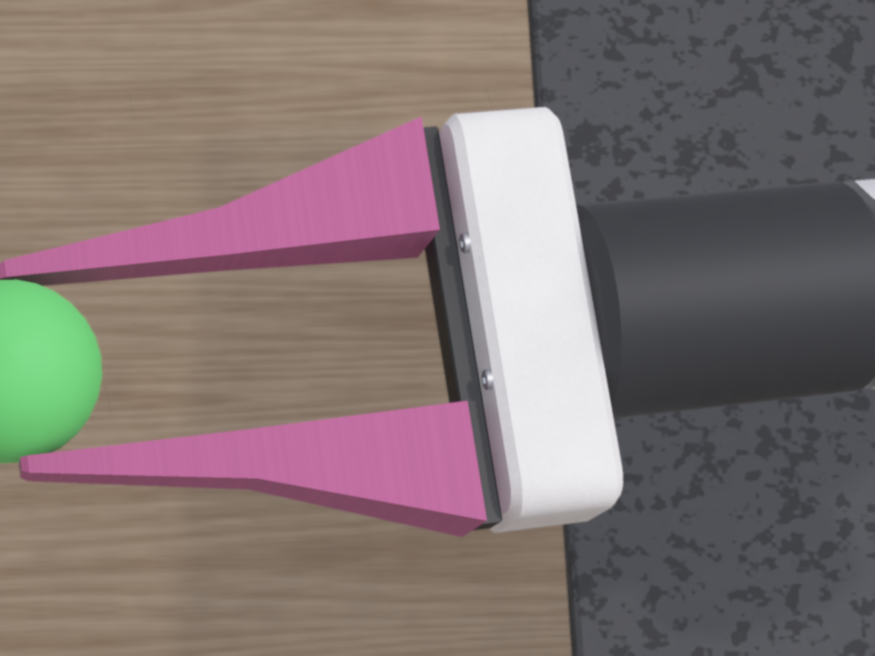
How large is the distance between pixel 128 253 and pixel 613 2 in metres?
0.485

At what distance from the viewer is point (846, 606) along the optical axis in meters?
0.785

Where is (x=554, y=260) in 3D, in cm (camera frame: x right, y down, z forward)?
(2.8, -1.6, 53.2)

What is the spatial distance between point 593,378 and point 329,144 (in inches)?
48.32

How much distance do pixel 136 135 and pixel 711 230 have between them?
1.252 m

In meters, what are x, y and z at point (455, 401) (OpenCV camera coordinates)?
(0.004, 0.018, 0.536)

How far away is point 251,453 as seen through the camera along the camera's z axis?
515mm

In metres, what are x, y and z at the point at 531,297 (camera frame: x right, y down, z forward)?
(0.022, -0.007, 0.528)

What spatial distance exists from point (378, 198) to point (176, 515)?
1026 mm

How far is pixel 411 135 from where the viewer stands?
53.9 centimetres

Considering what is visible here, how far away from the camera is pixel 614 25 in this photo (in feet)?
3.140

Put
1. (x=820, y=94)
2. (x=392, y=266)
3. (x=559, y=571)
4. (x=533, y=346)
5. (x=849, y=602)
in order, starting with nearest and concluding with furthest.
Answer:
(x=533, y=346), (x=849, y=602), (x=820, y=94), (x=559, y=571), (x=392, y=266)

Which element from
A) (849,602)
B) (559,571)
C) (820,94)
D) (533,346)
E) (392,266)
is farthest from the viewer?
(392,266)

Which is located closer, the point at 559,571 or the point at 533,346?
the point at 533,346

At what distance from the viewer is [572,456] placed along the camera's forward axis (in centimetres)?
52.1

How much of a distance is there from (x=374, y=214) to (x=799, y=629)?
1.034 feet

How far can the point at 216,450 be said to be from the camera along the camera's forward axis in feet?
1.686

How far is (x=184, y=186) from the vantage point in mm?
1712

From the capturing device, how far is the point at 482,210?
531mm

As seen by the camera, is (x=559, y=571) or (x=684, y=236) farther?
(x=559, y=571)

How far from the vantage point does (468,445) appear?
0.522m

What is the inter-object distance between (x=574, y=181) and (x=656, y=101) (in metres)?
0.057

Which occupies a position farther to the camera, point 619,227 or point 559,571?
point 559,571
